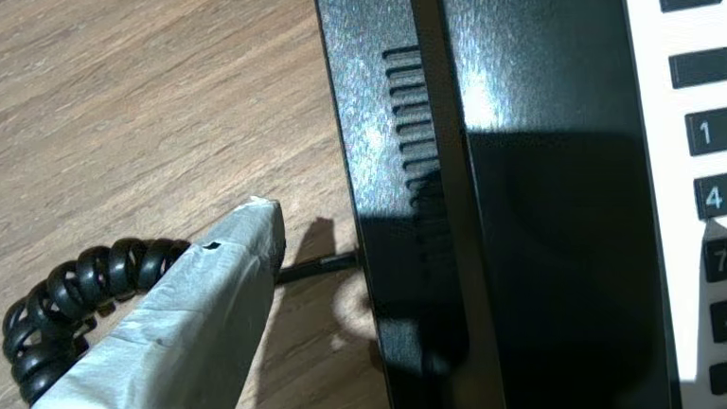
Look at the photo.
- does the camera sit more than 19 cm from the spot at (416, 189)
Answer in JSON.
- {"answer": false}
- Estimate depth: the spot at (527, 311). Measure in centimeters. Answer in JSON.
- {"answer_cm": 10}
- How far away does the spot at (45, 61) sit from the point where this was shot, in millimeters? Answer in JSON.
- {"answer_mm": 177}
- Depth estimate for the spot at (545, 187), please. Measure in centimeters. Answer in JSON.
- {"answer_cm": 11}
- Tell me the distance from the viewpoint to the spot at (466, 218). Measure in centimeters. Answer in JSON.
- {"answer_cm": 11}
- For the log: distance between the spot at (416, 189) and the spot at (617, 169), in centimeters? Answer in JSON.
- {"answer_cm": 4}
